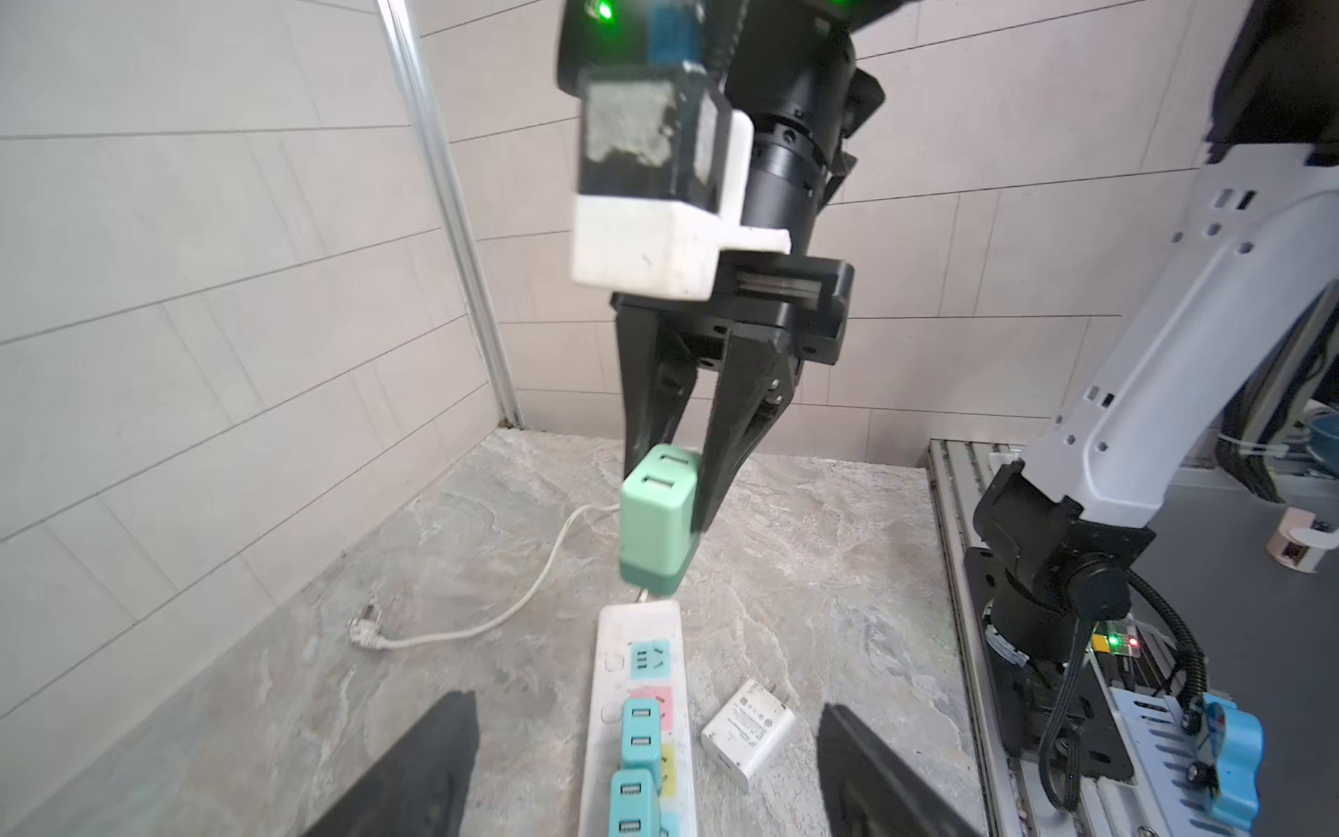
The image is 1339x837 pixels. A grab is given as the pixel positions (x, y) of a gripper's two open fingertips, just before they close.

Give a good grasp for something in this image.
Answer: [[718, 705], [782, 771]]

